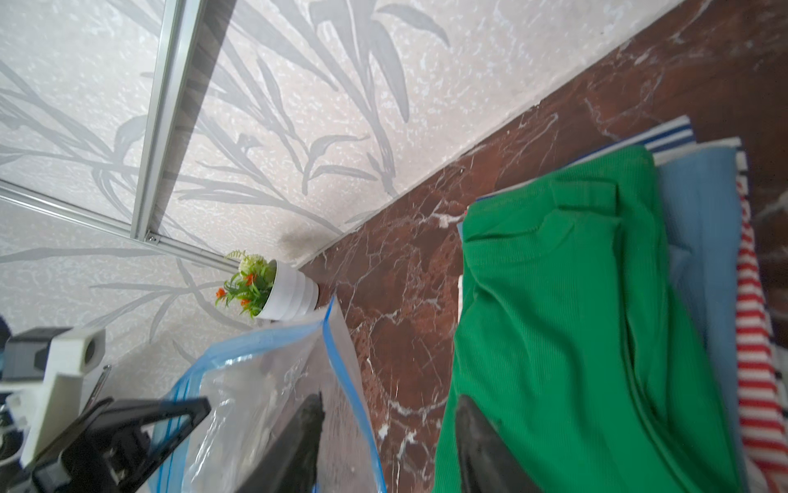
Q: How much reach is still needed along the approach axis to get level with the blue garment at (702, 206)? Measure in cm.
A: 11.2
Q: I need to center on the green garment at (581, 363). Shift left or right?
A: right
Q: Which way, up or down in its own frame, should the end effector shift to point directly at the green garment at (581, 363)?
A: down
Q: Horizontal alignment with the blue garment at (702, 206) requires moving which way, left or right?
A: right
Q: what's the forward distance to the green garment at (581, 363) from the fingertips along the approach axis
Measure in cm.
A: 7.6
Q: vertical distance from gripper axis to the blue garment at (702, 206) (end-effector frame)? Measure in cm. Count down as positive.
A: -3.0
